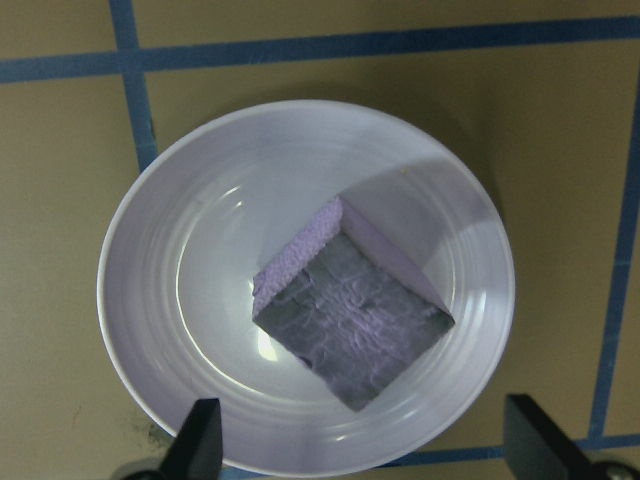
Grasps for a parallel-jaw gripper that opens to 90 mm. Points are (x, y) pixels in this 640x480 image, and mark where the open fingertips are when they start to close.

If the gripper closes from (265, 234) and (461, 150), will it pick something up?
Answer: No

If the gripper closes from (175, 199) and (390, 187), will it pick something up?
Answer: No

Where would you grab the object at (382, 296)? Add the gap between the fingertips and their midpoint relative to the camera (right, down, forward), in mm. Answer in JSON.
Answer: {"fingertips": [[249, 319], [440, 262]], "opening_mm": 90, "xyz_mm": [8, 25, 209]}

